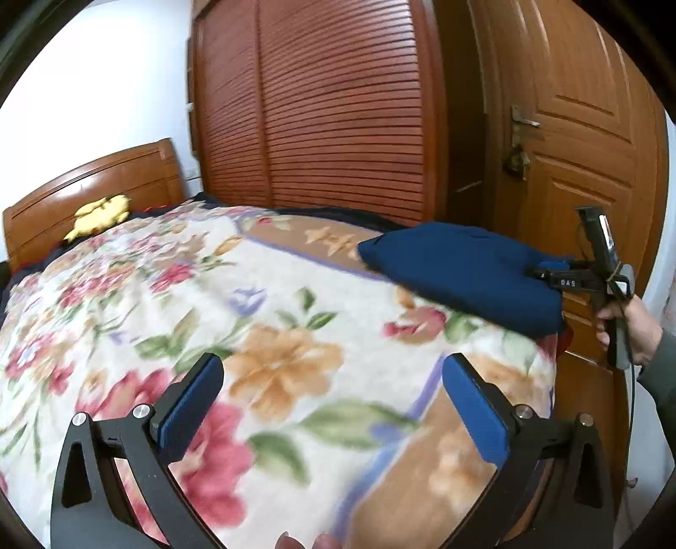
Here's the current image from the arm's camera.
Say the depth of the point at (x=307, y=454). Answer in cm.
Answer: 20.9 cm.
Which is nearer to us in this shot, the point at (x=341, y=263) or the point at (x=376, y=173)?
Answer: The point at (x=341, y=263).
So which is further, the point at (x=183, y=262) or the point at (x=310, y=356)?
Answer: The point at (x=183, y=262).
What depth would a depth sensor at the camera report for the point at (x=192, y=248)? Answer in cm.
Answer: 68.2 cm.
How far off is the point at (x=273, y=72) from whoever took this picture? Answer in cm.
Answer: 69.4 cm.
